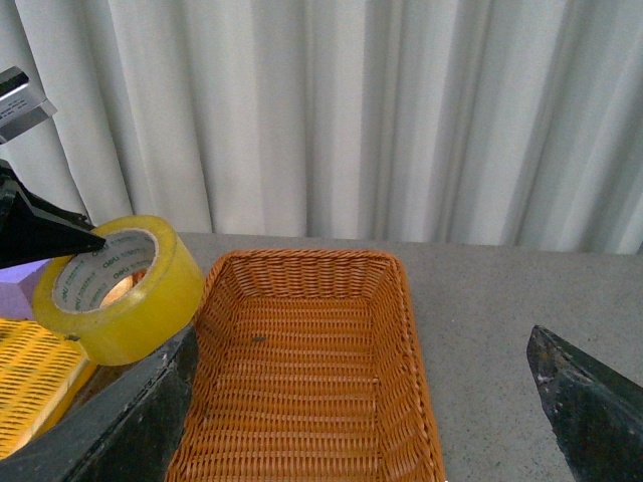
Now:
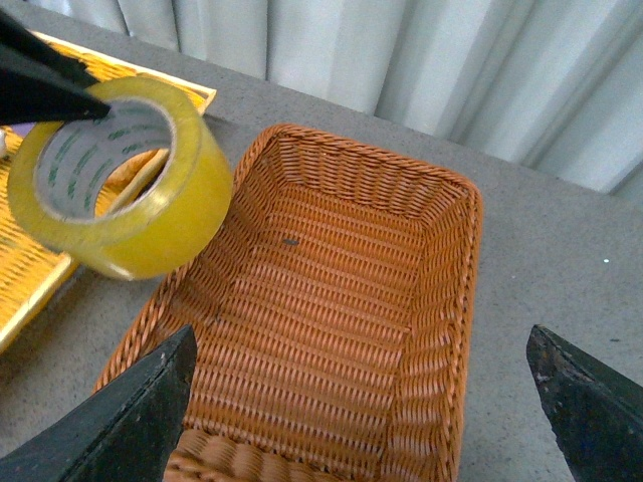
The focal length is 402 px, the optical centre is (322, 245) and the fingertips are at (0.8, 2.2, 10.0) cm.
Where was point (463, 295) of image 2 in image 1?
[407, 331]
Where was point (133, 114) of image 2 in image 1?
[122, 243]
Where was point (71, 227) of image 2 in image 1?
[88, 315]
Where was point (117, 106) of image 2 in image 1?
[110, 239]
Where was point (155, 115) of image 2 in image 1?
[139, 239]
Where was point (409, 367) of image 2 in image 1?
[384, 405]
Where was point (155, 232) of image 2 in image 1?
[149, 304]
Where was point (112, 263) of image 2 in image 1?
[115, 343]
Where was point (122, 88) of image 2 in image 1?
[113, 226]
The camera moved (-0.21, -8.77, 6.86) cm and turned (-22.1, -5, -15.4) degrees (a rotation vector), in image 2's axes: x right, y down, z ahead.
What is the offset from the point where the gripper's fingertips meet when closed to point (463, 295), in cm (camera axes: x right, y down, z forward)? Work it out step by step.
Match in image 1: (407, 331)
Lens distortion: small
Without the rotation = (407, 331) rotated by (22.1, 5, 15.4) degrees = (437, 200)
Shift in y = 200 − 295 = -95 px
Pixels from centre = 200 − 245 = -45 px
Depth = (focal length × move down − pixels from centre × move ahead) / shift = (402 × (-8.77) − (-45) × 6.86) / (-95) = (-3525.54 − (-308.7)) / (-95) = -3216.84 / (-95) = 33.9 cm
Right of the camera = (x − centre x) × depth / focal length = (463 − 322) × 33.9 / 402 = 11.9 cm
Down from the camera = (y − centre y) × depth / focal length = (295 − 245) × 33.9 / 402 = 4.2 cm
From the fingertips = (right, down, depth) − fingertips = (11.9, 4.2, 33.9) − (0.8, 2.2, 10.0) = (11.1, 2.0, 23.9) cm
Would closing now pinch that exact spot? no
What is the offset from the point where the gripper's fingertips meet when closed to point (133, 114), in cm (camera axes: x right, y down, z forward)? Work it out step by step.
Match in image 1: (122, 243)
Lens distortion: small
Without the rotation = (122, 243) rotated by (22.1, 5, 15.4) degrees = (175, 30)
Shift in y = 30 − 114 = -84 px
Pixels from centre = 30 − 245 = -215 px
Depth = (focal length × move down − pixels from centre × move ahead) / shift = (402 × (-8.77) − (-215) × 6.86) / (-84) = (-3525.54 − (-1474.9)) / (-84) = -2050.64 / (-84) = 24.4 cm
Right of the camera = (x − centre x) × depth / focal length = (133 − 322) × 24.4 / 402 = -11.5 cm
Down from the camera = (y − centre y) × depth / focal length = (114 − 245) × 24.4 / 402 = -8.0 cm
From the fingertips = (right, down, depth) − fingertips = (-11.5, -8.0, 24.4) − (0.8, 2.2, 10.0) = (-12.3, -10.2, 14.4) cm
Would closing now pinch that exact spot? no
